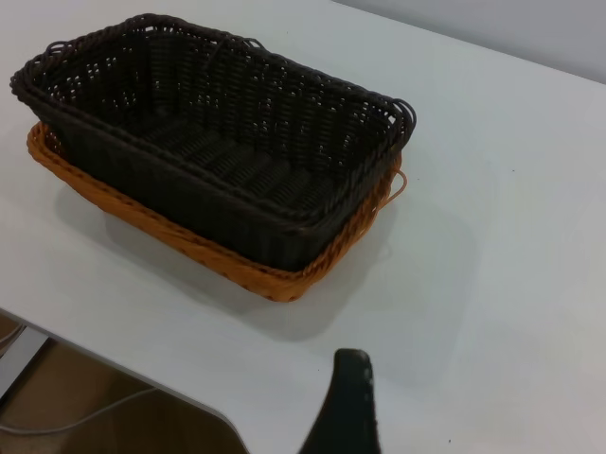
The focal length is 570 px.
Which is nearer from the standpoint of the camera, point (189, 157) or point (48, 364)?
point (189, 157)

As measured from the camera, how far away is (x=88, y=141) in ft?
1.48

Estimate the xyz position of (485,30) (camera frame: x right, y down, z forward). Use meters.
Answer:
(0.241, -0.259, 0.747)

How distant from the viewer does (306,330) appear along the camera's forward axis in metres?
0.50

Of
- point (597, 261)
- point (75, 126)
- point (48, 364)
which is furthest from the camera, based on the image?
point (48, 364)

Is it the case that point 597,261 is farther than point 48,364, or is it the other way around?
point 48,364

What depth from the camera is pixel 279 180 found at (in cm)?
57.9

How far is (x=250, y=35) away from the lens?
2.364ft

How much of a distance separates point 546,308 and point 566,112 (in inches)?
10.38

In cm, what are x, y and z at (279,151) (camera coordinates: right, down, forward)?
(-1.9, -8.2, 59.0)

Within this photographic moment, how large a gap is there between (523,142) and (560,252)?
0.463 ft

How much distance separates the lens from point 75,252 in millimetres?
539

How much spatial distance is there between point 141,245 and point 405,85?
1.165 ft

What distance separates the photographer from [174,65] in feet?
1.96

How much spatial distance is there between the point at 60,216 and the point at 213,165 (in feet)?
0.51

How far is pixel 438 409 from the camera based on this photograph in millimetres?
464

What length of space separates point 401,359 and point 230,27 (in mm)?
470

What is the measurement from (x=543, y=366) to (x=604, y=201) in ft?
0.66

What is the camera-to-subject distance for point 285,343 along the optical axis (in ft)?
1.61

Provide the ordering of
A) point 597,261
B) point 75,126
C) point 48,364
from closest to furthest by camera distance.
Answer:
point 75,126 → point 597,261 → point 48,364

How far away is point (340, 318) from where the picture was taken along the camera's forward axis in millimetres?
507

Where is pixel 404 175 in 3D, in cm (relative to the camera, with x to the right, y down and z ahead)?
(11.1, -5.9, 59.6)
